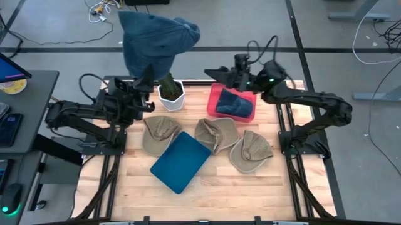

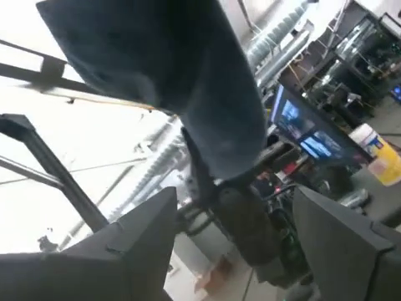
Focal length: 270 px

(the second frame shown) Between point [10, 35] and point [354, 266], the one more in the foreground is point [354, 266].
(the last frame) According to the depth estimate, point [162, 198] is 91mm from the camera.
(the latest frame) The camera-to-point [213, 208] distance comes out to 296mm.
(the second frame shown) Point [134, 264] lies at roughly 61mm from the camera.
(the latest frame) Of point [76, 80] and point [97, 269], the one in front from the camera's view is point [97, 269].
